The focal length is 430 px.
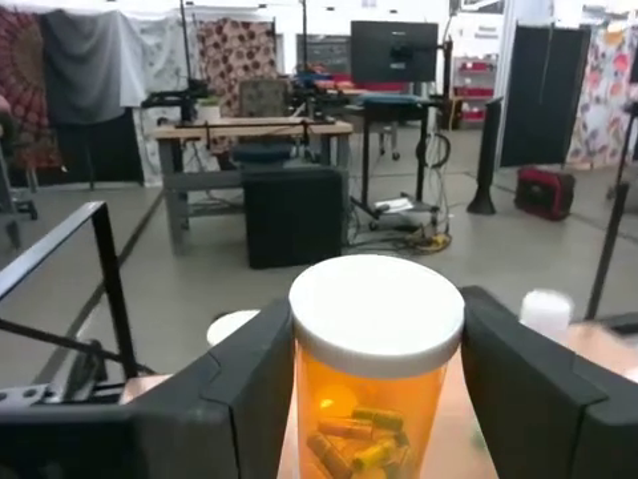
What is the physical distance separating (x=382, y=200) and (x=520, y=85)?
223.3 cm

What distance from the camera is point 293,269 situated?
2658 mm

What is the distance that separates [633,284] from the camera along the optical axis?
230.2cm

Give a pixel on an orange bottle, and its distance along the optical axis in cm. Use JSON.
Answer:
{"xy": [374, 386], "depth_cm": 9.5}

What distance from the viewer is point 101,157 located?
172.61 inches

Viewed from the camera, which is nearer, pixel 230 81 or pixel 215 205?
pixel 215 205

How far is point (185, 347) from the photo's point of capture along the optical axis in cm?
190.0

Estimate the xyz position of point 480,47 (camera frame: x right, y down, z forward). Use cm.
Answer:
(186.0, -221.0, 486.8)

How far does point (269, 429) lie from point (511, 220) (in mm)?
3692

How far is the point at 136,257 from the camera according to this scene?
291.6 centimetres

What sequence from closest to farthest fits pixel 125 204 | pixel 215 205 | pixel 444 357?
1. pixel 444 357
2. pixel 215 205
3. pixel 125 204

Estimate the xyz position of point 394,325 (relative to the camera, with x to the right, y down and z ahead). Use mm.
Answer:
(17, 20, 99)

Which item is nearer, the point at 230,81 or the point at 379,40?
the point at 379,40

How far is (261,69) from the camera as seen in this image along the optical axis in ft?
13.714

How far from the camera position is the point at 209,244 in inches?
121.84

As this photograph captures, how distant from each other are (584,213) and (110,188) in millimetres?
4576

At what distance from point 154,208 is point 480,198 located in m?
2.882

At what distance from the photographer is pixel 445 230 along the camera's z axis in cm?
317.2
